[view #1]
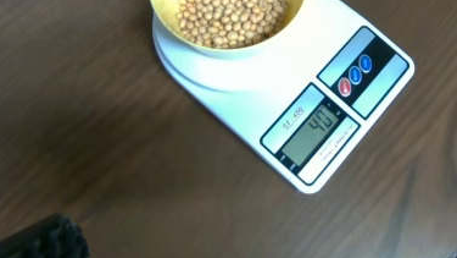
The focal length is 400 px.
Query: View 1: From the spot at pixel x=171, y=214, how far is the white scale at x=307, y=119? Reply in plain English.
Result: Roughly 13.4 centimetres in a straight line.
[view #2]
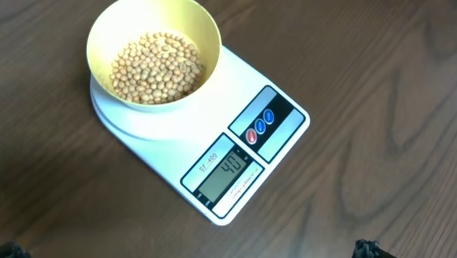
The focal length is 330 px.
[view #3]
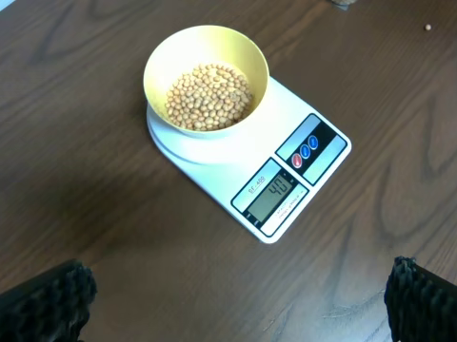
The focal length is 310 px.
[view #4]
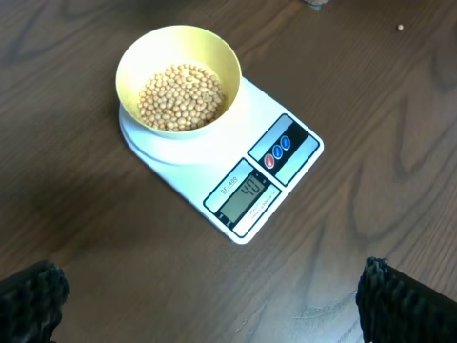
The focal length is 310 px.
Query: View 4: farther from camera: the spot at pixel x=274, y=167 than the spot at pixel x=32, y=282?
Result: Yes
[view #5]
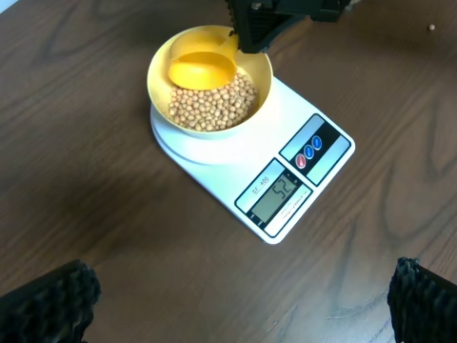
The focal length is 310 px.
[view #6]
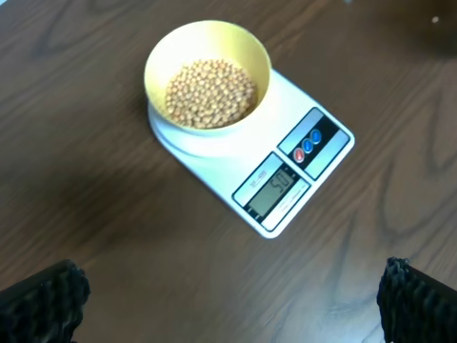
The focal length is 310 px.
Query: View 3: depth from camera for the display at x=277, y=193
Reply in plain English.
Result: 32.2 centimetres, roughly.
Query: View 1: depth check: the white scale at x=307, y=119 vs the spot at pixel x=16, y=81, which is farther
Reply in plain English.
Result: The spot at pixel x=16, y=81 is further away.
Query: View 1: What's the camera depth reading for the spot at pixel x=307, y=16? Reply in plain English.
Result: Roughly 33.8 centimetres from the viewpoint.
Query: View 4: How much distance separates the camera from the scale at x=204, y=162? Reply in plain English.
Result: Roughly 32.5 centimetres.
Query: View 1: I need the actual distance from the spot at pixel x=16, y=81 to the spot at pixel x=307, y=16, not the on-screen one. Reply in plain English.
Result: Estimated: 26.8 centimetres.
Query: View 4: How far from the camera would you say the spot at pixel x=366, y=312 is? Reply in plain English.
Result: Looks like 9.4 centimetres.
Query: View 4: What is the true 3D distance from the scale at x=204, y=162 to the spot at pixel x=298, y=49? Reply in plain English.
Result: Roughly 21.0 centimetres.
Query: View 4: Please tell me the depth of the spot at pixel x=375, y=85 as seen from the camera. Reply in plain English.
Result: Around 39.9 centimetres.
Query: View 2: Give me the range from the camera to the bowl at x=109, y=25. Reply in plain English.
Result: Its depth is about 30.7 centimetres.
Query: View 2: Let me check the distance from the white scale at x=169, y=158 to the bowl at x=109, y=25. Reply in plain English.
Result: I'd say 13.8 centimetres.
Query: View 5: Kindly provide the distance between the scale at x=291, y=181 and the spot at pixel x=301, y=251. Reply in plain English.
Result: I'd say 7.3 centimetres.
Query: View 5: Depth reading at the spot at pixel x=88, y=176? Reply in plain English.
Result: The camera is 35.4 centimetres from the spot at pixel x=88, y=176.
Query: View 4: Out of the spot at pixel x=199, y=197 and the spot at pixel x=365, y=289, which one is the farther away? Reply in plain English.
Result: Looks like the spot at pixel x=199, y=197.
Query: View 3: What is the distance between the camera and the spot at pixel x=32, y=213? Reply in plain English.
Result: The camera is 34.1 centimetres from the spot at pixel x=32, y=213.
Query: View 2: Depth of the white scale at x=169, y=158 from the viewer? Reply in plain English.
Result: Maybe 31.7 centimetres.
